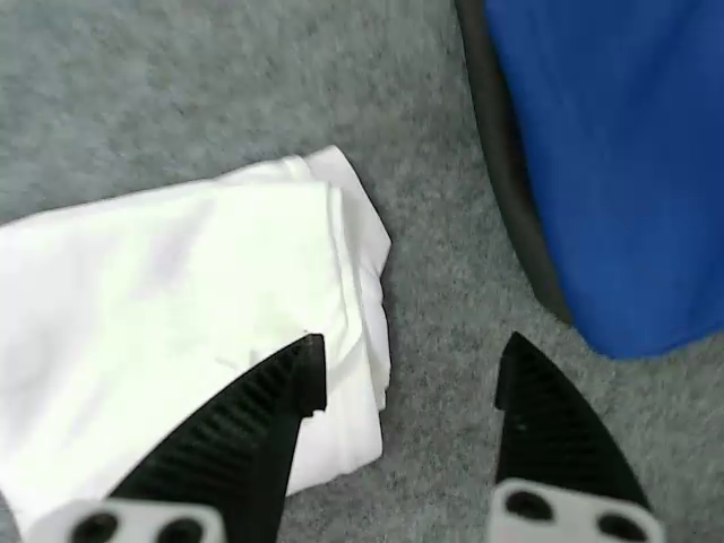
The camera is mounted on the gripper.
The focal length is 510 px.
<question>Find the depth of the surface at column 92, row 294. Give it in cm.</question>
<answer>Around 22.1 cm.</answer>
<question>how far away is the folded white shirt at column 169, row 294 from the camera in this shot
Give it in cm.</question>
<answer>Around 22.6 cm.</answer>
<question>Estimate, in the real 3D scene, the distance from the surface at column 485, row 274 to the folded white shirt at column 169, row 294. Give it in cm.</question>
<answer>Around 14.6 cm.</answer>
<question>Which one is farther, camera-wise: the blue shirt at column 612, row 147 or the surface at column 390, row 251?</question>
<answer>The surface at column 390, row 251.</answer>
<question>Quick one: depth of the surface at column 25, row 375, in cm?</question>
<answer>Around 22.1 cm.</answer>
